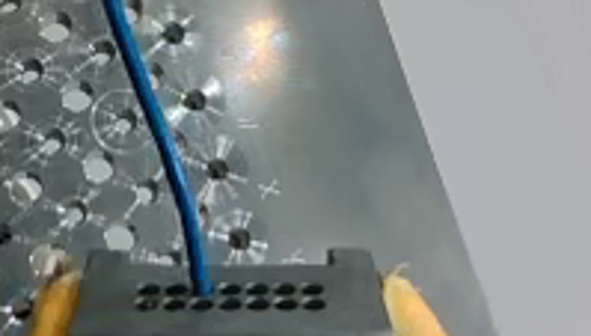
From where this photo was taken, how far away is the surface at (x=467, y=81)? 0.271m
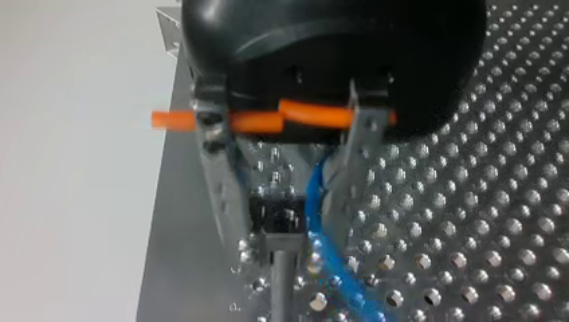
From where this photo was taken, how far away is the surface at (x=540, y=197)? 0.255m
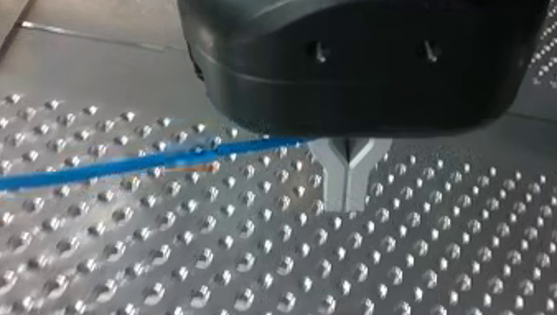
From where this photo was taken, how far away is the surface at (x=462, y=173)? 0.328m
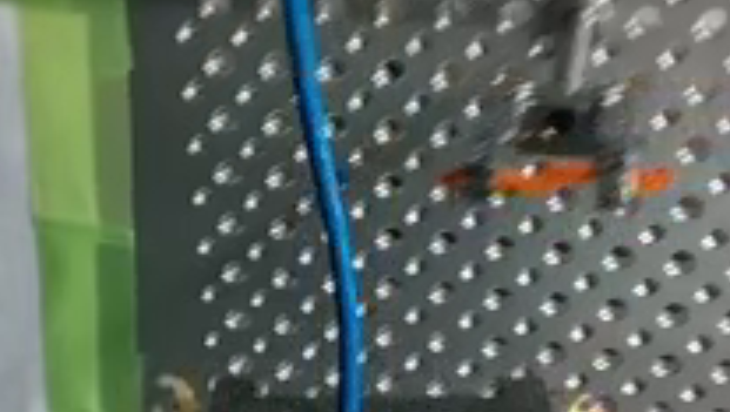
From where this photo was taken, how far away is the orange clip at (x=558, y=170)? 0.355m
